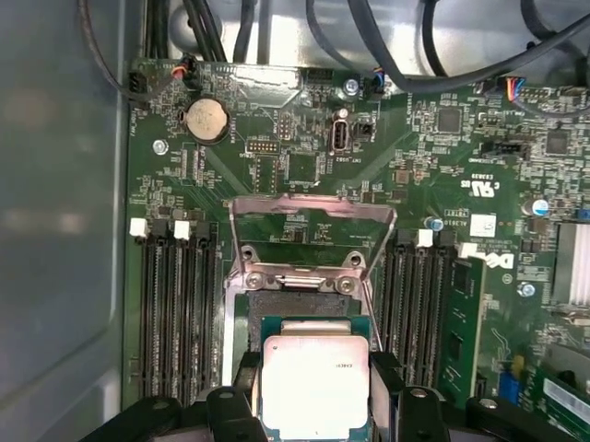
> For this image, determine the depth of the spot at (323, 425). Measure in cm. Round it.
The spot at (323, 425) sits about 15 cm away.
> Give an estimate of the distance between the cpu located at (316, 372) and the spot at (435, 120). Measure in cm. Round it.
It comes to 14 cm.
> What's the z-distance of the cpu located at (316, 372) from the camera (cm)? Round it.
15 cm.
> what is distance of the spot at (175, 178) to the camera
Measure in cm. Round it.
Around 19 cm.
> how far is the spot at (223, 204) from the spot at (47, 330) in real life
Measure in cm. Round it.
It comes to 9 cm.
